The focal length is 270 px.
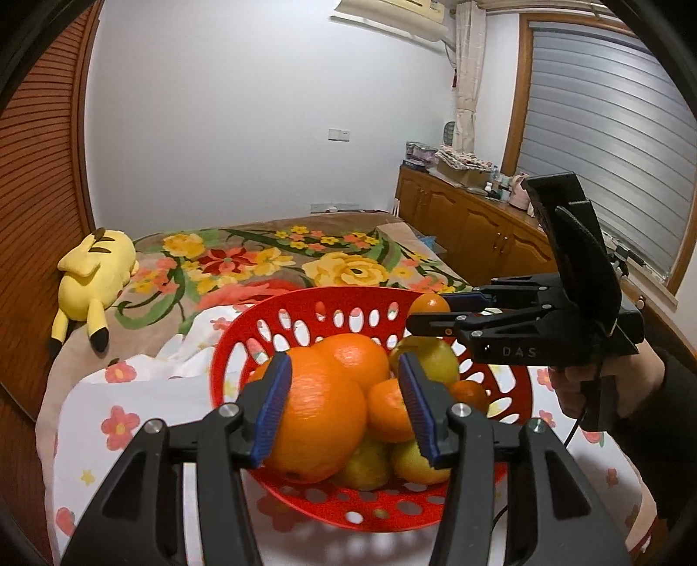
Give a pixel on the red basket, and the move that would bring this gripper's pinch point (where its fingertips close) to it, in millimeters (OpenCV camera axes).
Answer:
(244,340), offset (-80, 6, 69)

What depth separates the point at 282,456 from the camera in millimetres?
110

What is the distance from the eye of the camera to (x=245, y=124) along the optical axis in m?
1.49

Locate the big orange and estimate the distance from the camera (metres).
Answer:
(323, 418), 0.121 metres

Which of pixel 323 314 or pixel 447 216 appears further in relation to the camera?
pixel 447 216

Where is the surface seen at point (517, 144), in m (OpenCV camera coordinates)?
(1.255, -1.052, 1.441)

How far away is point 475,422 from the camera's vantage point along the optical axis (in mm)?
68

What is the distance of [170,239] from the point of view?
1002 mm

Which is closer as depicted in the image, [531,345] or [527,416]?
[531,345]

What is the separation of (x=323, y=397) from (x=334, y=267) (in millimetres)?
905

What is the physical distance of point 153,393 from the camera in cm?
21.9

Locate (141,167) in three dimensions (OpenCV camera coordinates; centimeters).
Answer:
(-141.7, -84.3, 131.5)

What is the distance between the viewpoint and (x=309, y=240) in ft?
3.87

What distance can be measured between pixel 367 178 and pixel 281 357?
222.1 centimetres

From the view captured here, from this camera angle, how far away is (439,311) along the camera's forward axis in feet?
0.68

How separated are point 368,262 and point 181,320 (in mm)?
733

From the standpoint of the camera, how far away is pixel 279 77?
135.5 centimetres

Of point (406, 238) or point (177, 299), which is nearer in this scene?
point (177, 299)

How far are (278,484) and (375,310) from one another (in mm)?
207
